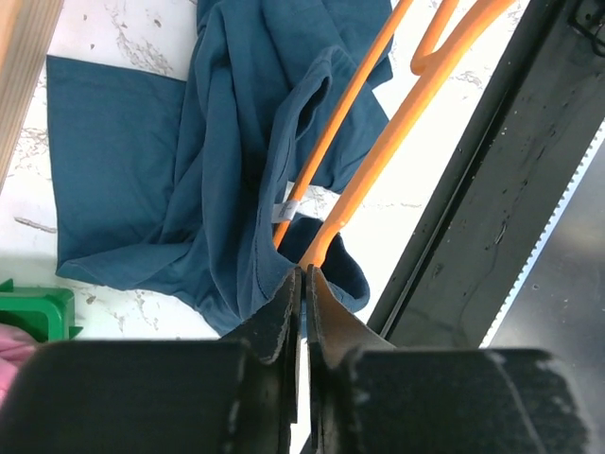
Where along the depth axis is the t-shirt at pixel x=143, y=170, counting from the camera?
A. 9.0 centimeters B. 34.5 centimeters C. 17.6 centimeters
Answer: B. 34.5 centimeters
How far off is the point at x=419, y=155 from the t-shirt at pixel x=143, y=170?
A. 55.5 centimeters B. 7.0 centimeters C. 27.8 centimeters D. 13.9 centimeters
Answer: C. 27.8 centimeters
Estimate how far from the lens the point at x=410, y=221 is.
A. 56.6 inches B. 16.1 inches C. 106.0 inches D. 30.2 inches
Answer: B. 16.1 inches
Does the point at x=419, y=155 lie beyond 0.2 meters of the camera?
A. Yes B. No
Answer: A. Yes
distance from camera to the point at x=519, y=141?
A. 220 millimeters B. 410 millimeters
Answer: B. 410 millimeters
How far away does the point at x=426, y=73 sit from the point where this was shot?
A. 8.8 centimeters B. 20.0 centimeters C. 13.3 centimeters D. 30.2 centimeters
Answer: C. 13.3 centimeters
